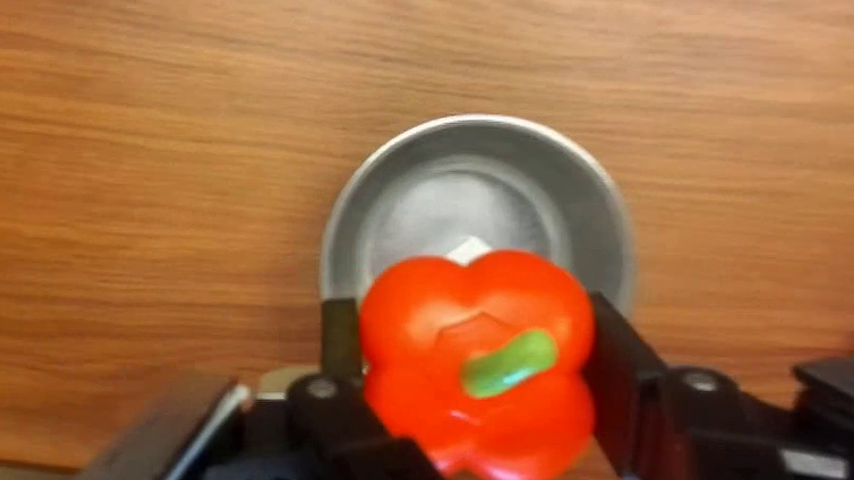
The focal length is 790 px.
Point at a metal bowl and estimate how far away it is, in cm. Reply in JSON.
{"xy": [359, 208], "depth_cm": 31.9}
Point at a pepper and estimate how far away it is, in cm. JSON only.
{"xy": [428, 412], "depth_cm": 14.9}
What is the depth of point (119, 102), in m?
0.356
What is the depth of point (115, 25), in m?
0.353
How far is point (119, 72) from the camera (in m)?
0.355
